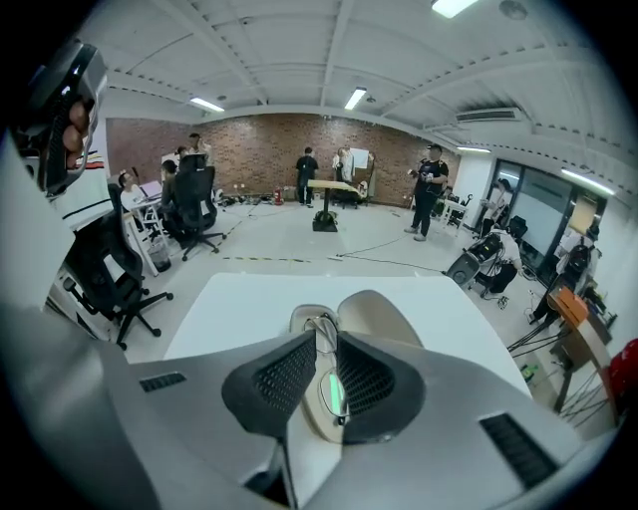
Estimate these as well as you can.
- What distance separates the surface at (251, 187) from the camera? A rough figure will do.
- Approx. 3.9m
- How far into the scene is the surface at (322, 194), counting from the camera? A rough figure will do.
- Approx. 4.1m
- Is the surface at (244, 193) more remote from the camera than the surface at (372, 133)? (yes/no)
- Yes
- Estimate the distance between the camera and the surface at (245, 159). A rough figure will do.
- Approx. 3.5m
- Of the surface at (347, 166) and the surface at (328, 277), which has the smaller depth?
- The surface at (328, 277)
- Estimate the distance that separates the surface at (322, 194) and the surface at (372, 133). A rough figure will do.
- Approx. 2.2m
